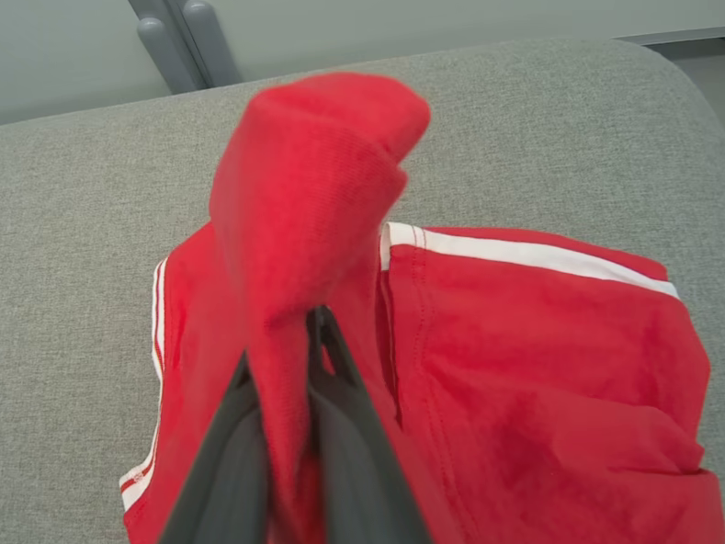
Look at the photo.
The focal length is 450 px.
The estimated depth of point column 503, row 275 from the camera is 24.7 centimetres.
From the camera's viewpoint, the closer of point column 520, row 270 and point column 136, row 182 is point column 520, row 270.
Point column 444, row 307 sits 23.8 centimetres from the camera.
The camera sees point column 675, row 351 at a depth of 24.3 centimetres.
